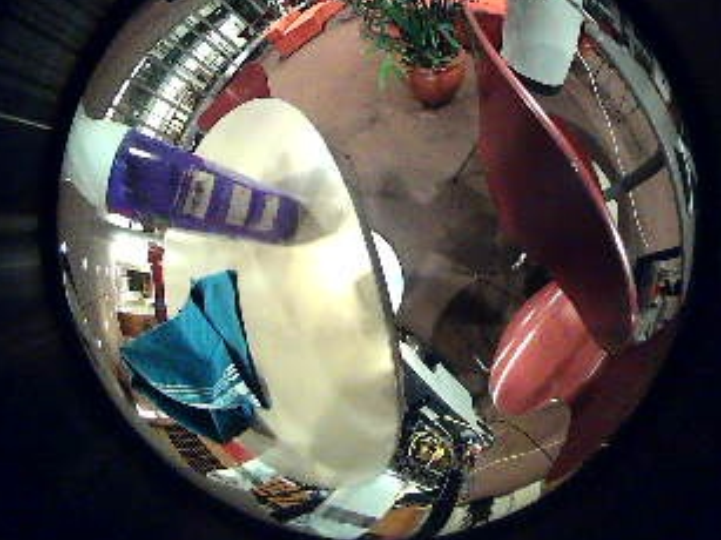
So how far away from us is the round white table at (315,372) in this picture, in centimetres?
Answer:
14.7 centimetres
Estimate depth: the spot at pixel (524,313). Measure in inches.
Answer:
13.6 inches
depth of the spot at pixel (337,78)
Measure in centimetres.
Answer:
100.9 centimetres
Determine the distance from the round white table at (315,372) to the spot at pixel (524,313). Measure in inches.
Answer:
19.4 inches
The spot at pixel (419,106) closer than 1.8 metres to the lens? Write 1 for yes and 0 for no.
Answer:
1
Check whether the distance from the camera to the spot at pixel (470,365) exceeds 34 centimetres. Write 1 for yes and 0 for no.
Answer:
1
